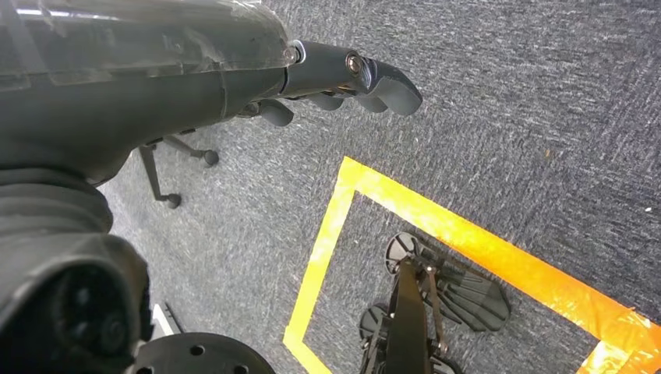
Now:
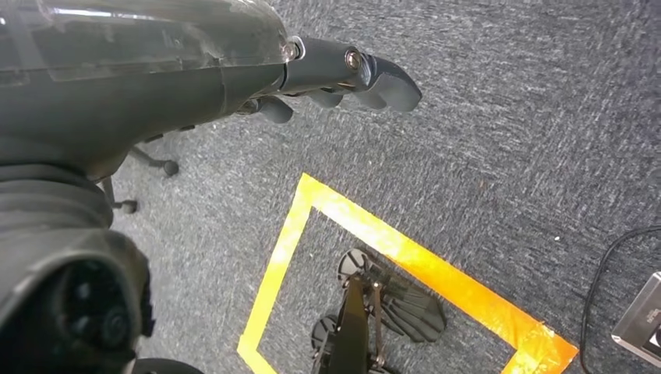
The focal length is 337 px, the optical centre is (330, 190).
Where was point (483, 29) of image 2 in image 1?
out of view
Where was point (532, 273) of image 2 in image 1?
[617, 252]
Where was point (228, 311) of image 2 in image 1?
[273, 302]
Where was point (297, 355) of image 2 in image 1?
[344, 346]
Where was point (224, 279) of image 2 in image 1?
[268, 270]
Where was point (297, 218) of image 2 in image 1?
[340, 204]
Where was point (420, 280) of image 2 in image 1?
[478, 263]
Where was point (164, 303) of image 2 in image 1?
[210, 296]
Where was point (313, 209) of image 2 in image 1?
[357, 193]
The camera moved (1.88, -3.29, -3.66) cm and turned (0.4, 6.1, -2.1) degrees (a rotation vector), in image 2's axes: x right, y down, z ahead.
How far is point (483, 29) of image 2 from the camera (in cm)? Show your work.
Match in image 1: out of view, so can't triangulate
Depth ≈ 59.8 cm
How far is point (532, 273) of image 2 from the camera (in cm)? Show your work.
Match in image 1: (617, 252)
Lens distortion: small
Corrected for the turn = (617, 252) rotated by (-0.4, -6.1, 2.1) degrees = (558, 259)
Disparity in x = 558 - 532 = 26 px
Pixels from centre = 558 - 330 = 228 px
Depth = (focal length · move right - pixels from centre · move ahead) / disparity = (337 · 1.88 - 228 · (-3.66)) / 26 = (633.56 - (-834.48)) / 26 = 1468.04 / 26 = 56.5 cm
